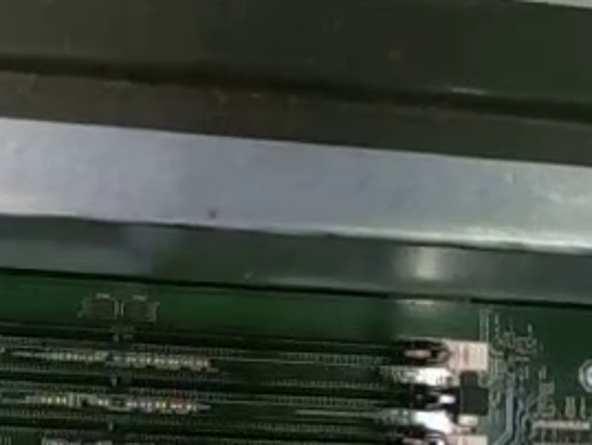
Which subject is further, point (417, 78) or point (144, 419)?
point (144, 419)

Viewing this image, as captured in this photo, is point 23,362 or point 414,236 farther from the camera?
point 23,362

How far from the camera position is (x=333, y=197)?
0.06 m

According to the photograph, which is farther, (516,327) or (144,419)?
(516,327)

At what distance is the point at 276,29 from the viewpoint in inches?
2.45

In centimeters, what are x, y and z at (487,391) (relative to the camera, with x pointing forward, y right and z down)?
(21.2, 4.5, 4.0)

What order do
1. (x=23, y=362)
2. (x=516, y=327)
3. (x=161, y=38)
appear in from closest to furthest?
(x=161, y=38), (x=23, y=362), (x=516, y=327)

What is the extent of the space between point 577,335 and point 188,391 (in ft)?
0.33

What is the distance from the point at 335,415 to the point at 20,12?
0.548 feet

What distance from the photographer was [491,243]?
0.215 feet

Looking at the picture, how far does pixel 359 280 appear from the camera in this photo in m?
0.20

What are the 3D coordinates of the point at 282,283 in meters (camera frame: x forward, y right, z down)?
(0.199, -0.003, 0.014)

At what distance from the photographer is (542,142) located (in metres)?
0.07

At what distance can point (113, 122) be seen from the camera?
0.06m

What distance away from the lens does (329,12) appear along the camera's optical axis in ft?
0.21

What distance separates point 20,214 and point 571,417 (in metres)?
0.20

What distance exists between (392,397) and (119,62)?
167mm

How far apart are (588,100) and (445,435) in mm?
159

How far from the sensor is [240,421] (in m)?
0.21

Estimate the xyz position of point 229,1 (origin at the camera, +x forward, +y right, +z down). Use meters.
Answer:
(0.062, -0.005, -0.016)

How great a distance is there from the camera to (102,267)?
192 mm

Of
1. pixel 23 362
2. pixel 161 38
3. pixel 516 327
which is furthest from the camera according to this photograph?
pixel 516 327
